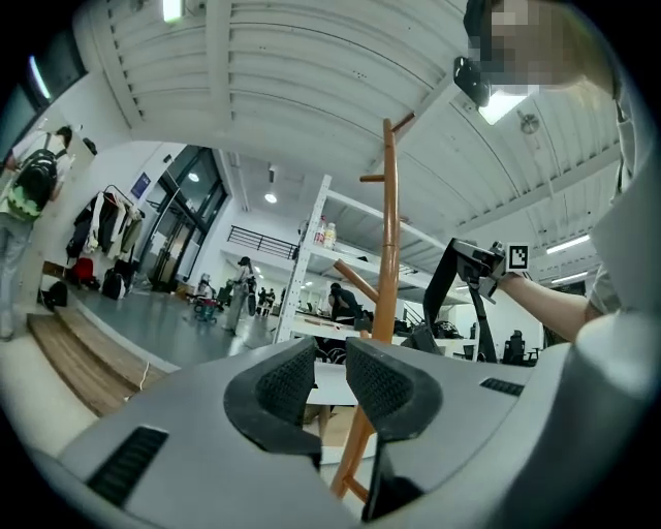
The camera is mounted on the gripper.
Q: distance from camera to the point at [200, 230], in centimeters? Use a full sentence.
A: The distance from the camera to the point at [200, 230] comes out to 458 centimetres.
Q: Locate any pole with one point. Not visible? Then just say 'NOT_FOUND'.
A: [388, 258]
Q: Checking: how far is the point at [414, 249] from the point at [238, 191], in centimeters? Use a full sentence.
A: Between the point at [414, 249] and the point at [238, 191], the distance is 690 centimetres.
